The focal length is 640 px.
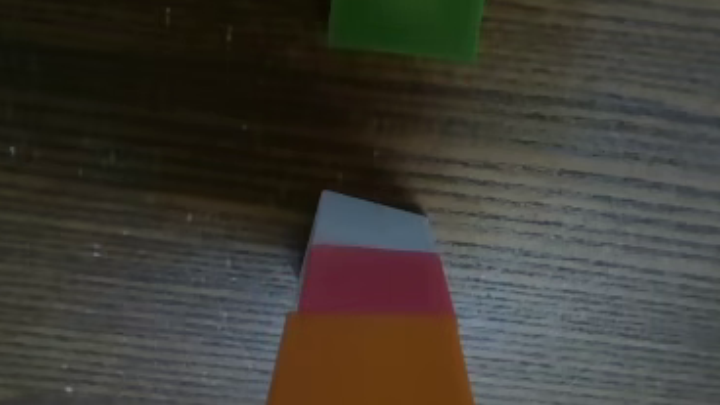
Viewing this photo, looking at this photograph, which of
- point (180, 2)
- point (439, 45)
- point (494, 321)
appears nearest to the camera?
point (439, 45)

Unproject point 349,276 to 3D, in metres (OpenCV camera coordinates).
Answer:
(-0.002, 0.013, 0.109)

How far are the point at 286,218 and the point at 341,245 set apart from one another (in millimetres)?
30

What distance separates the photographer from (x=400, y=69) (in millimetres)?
138

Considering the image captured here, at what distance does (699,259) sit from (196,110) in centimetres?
12.4

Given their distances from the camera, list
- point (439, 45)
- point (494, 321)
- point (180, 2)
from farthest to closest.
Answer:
1. point (494, 321)
2. point (180, 2)
3. point (439, 45)

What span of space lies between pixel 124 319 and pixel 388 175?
0.075 m

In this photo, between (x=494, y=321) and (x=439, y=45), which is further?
(x=494, y=321)

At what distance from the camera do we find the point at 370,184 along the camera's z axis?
146 millimetres

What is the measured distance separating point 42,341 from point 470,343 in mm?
109

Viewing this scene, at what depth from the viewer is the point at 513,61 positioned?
0.138m

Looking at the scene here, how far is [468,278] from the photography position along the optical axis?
6.06 inches

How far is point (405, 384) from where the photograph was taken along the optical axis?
8.2 centimetres

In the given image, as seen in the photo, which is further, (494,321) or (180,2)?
(494,321)

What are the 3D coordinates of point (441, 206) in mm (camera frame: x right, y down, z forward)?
(19, 1, 148)

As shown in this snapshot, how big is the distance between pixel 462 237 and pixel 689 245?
0.181 ft

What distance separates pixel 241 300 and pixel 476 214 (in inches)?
2.38

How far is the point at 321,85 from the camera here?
13.9 centimetres

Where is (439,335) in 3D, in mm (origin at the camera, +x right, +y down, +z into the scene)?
(12, 20, 92)

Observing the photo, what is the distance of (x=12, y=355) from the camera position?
0.524 ft

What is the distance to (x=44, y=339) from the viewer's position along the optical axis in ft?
0.520

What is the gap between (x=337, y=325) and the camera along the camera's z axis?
93 mm

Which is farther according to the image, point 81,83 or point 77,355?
point 77,355
